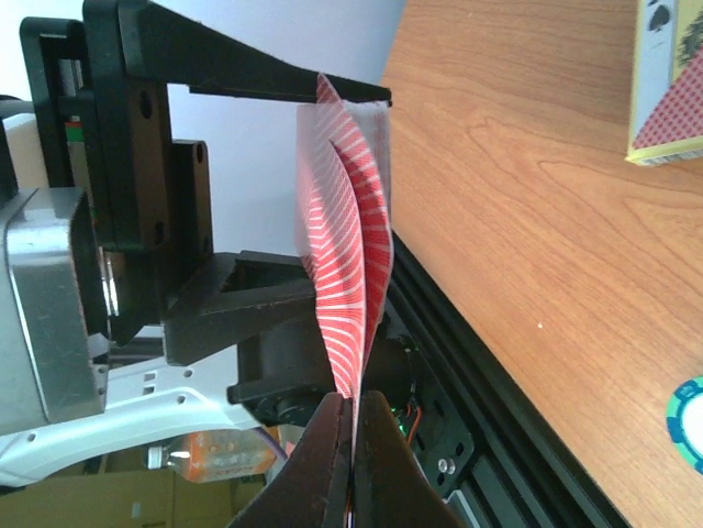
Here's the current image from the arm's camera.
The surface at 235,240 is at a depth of 0.611 meters.
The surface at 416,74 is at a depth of 0.418 meters.
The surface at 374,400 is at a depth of 0.082 meters.
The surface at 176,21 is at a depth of 0.113 meters.
